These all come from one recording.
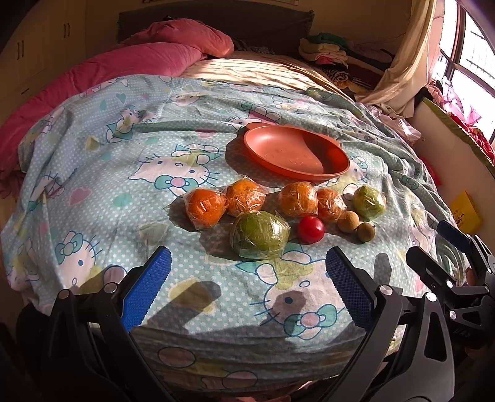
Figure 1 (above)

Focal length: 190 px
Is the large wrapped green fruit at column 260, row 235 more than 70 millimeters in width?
no
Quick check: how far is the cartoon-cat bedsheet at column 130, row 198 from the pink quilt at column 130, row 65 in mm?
438
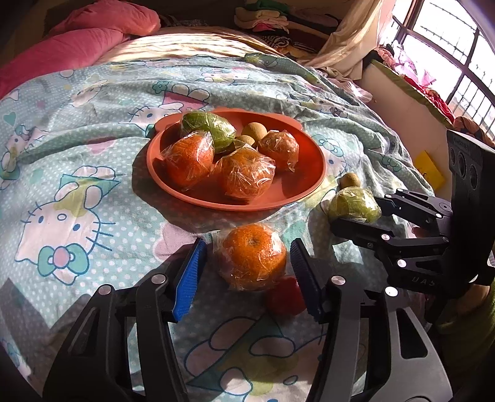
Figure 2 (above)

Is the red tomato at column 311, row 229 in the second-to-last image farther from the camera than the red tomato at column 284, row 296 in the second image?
yes
